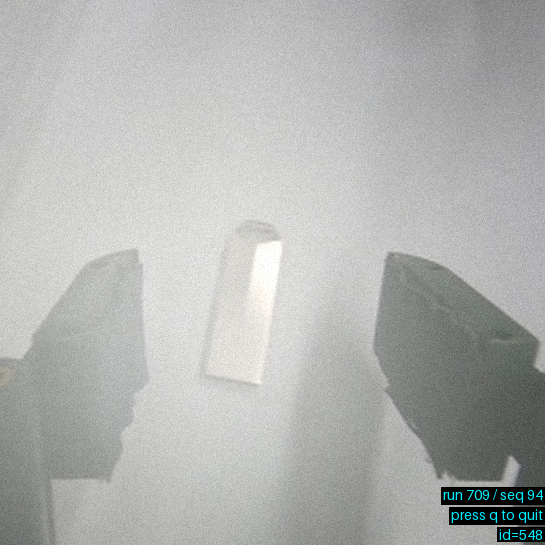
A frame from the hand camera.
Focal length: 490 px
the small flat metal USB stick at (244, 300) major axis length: 4.0 centimeters
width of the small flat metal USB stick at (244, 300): 1.4 centimeters
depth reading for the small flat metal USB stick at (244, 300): 11.6 centimeters
